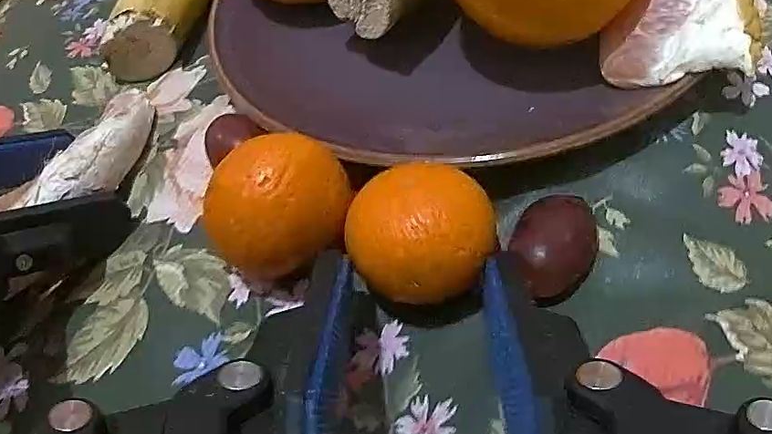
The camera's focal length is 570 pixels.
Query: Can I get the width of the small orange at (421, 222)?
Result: Around 3.2 cm
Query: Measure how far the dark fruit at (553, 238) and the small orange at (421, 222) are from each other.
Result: Around 3.0 cm
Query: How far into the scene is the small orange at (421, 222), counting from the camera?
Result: Around 11.2 cm
